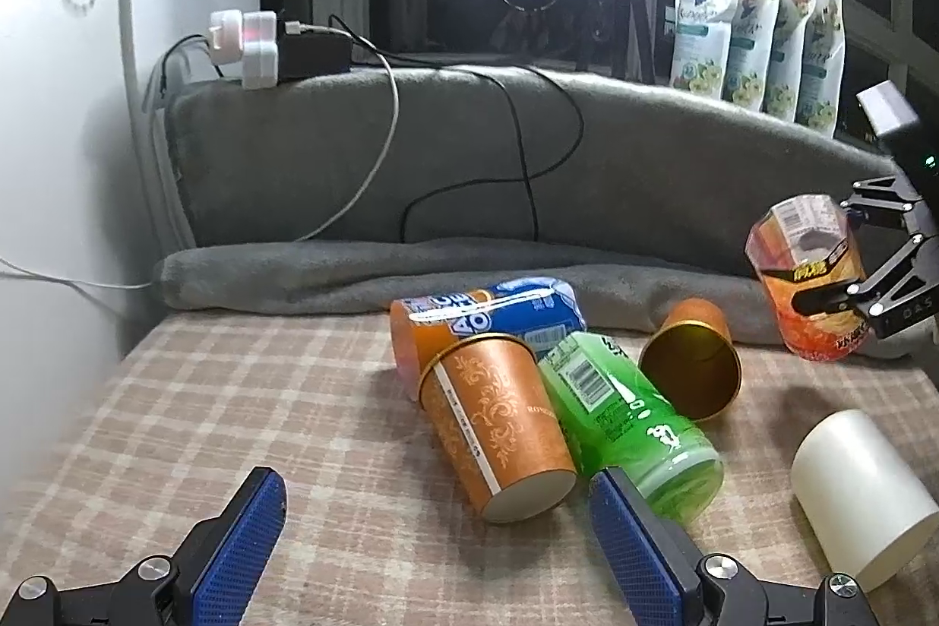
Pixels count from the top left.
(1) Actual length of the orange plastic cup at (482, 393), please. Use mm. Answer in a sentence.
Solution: The maximum extent of the orange plastic cup at (482, 393) is roughly 99mm.
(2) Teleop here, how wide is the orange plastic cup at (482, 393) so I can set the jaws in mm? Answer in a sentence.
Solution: From the image, the width of the orange plastic cup at (482, 393) is estimated at 57mm.
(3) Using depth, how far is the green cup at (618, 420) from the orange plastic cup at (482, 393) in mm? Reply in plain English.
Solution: Straight-line distance, the green cup at (618, 420) to the orange plastic cup at (482, 393): 70mm.
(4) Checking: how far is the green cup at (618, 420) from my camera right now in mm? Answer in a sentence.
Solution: The image puts the green cup at (618, 420) at a depth of 219mm.
